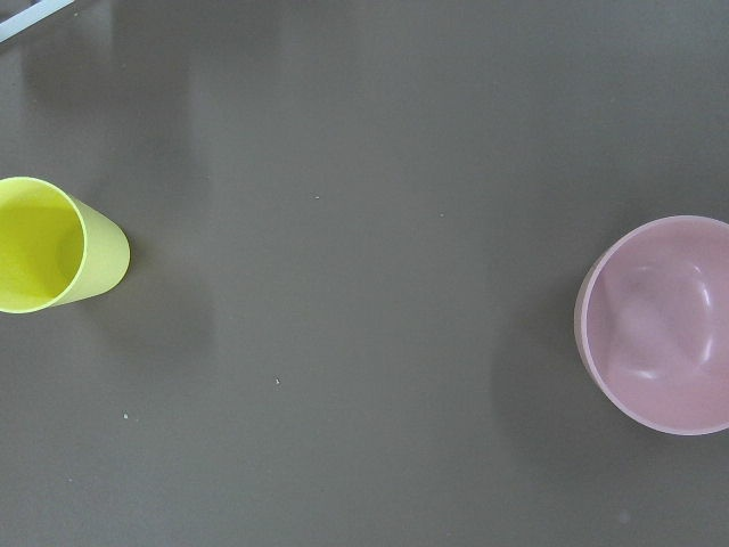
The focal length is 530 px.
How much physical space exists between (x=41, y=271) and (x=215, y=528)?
0.209 m

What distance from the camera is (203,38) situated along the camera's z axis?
0.377 m

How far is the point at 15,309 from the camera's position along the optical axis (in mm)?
290

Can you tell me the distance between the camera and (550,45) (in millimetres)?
381

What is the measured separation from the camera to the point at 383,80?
14.88 inches

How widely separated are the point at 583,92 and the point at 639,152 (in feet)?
0.192

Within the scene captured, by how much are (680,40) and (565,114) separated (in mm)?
102

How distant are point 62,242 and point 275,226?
0.145 metres

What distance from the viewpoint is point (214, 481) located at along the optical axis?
0.366 metres

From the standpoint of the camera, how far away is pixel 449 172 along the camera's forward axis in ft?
1.236

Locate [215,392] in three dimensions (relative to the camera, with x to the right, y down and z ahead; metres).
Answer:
(-0.104, 0.081, 0.368)

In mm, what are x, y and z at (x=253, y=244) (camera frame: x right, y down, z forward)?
(-78, -23, 372)

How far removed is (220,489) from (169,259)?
164mm

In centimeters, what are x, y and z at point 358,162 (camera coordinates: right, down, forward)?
(-0.5, -8.1, 37.6)

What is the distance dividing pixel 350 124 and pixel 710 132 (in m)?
0.261

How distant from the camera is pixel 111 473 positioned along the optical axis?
0.365 m

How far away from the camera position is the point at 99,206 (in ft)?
1.218

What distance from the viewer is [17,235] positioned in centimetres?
32.9
